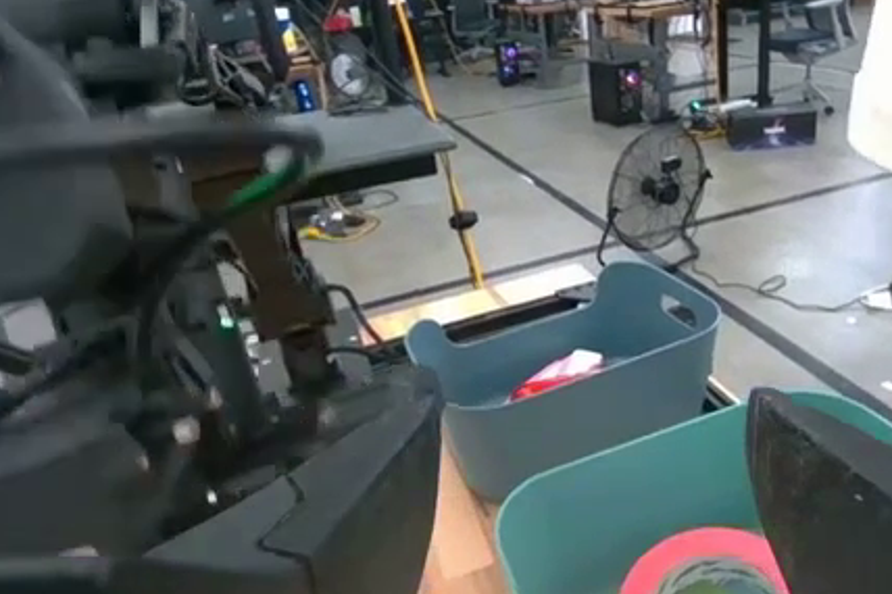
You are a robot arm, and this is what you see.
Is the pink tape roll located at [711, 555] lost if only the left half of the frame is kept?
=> yes
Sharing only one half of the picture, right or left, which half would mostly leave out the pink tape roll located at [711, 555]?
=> left
